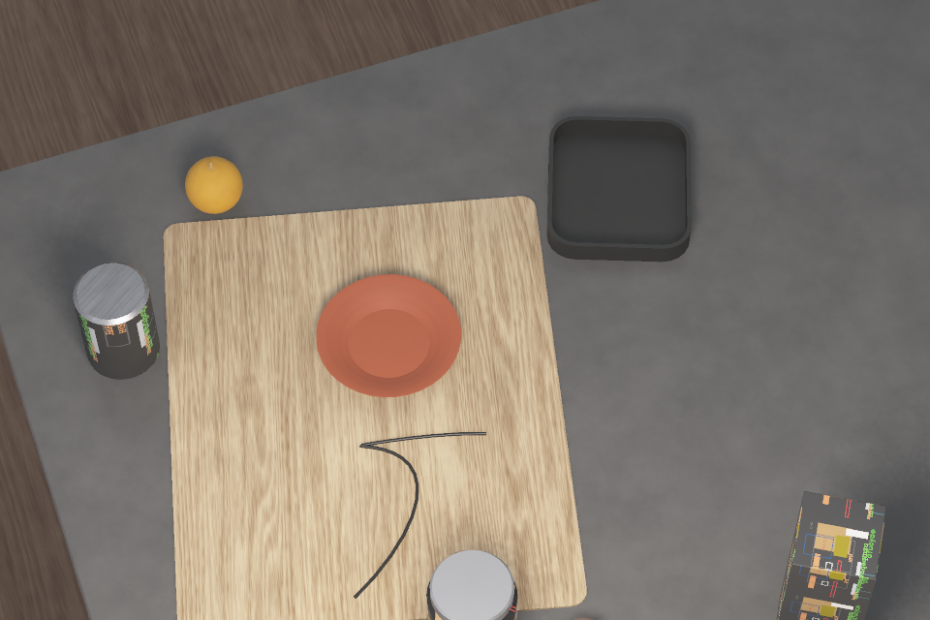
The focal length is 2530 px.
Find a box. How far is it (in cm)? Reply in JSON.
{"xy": [832, 559], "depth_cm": 219.2}
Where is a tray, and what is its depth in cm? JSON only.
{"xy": [619, 189], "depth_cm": 266.0}
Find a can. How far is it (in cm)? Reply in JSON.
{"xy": [116, 320], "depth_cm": 244.8}
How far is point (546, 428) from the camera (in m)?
2.504
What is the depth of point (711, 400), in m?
2.524
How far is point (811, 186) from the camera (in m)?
2.665
